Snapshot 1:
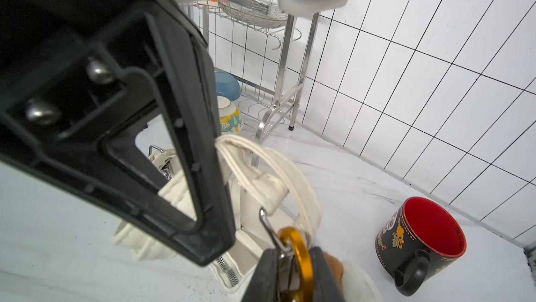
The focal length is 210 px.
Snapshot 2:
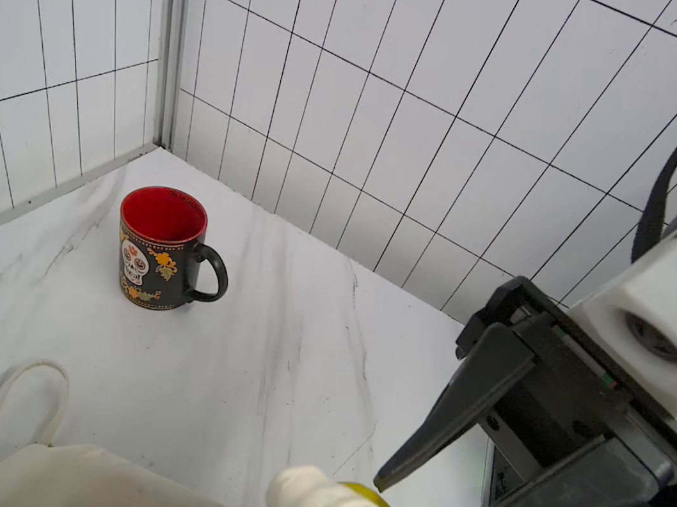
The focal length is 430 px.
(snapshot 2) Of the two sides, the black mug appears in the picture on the left.
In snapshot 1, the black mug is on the right.
